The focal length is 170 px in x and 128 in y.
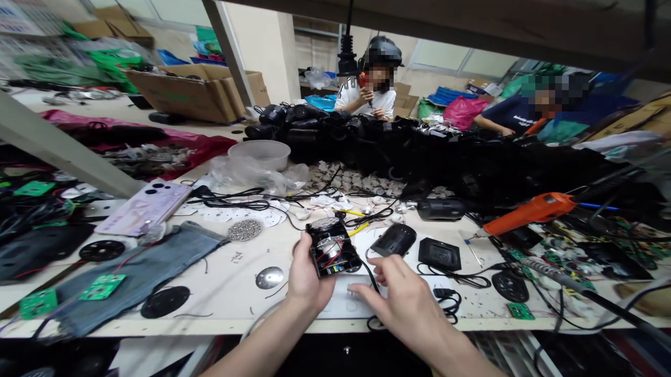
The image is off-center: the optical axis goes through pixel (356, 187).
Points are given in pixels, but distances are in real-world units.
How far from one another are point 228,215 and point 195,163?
0.292 meters

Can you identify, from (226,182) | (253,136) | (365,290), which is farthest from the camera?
(253,136)

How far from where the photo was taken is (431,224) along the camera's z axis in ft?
1.596

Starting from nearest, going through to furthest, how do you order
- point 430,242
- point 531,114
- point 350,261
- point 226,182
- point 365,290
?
point 365,290 → point 350,261 → point 430,242 → point 226,182 → point 531,114

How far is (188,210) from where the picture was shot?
401mm

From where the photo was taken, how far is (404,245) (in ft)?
1.250

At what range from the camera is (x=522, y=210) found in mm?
306

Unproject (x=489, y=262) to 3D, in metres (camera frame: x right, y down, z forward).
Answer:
(0.327, 0.246, 0.409)

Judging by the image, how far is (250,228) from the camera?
381 millimetres

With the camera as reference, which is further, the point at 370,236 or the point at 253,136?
the point at 253,136

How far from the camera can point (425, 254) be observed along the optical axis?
0.377 metres

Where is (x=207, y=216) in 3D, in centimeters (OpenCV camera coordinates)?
(-35.6, 9.4, 39.4)

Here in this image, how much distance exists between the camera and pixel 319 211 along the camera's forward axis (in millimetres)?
457

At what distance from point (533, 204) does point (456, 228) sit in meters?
0.227

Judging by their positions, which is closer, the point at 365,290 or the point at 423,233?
the point at 365,290

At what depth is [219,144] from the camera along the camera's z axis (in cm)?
57.1

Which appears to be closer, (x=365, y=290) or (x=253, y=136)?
(x=365, y=290)

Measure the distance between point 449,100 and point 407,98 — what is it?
0.607m

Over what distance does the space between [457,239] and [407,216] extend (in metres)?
0.146

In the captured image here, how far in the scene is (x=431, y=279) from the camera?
1.097 ft

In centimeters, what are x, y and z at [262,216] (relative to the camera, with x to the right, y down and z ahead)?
(-23.1, 9.8, 40.8)

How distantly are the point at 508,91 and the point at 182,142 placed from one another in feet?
10.596

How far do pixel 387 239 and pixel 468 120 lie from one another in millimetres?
2602
